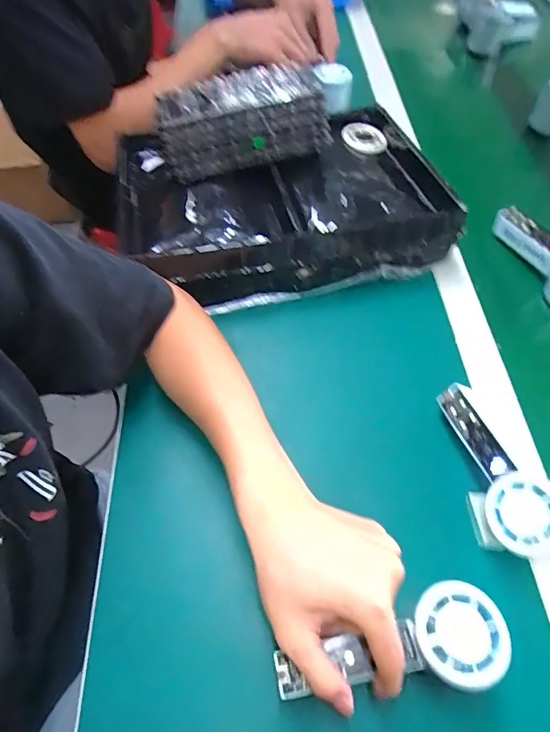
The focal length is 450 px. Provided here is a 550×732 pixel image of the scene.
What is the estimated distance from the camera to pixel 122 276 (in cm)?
35.5

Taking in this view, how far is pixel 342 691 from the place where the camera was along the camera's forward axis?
0.937ft

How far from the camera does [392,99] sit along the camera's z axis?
77.5 centimetres

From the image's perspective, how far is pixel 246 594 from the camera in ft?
1.269

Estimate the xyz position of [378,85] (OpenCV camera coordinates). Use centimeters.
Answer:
(17.9, -48.7, 78.6)

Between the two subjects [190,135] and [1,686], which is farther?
[190,135]

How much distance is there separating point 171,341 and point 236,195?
25.0 centimetres

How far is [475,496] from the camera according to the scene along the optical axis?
0.387m

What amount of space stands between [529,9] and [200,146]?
0.751 m

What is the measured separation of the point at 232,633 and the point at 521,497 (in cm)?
25.5

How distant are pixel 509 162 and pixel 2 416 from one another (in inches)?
35.51

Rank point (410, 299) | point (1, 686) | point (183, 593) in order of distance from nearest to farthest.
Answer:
point (1, 686) < point (183, 593) < point (410, 299)

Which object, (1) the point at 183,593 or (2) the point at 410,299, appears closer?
(1) the point at 183,593

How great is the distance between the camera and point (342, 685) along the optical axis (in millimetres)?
286

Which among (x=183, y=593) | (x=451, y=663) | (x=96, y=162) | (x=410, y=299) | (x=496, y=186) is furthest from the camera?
(x=496, y=186)

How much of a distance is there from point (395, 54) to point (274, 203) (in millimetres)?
657

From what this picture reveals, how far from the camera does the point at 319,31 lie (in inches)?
26.36

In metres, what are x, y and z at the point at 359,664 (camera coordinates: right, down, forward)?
(0.057, 0.200, 0.303)

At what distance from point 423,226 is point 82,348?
1.248 feet

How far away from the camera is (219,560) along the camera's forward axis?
15.63 inches

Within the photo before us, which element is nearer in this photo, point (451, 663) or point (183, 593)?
point (451, 663)

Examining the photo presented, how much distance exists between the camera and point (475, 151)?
0.893 metres

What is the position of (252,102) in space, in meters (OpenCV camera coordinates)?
(-0.026, -0.298, 0.511)
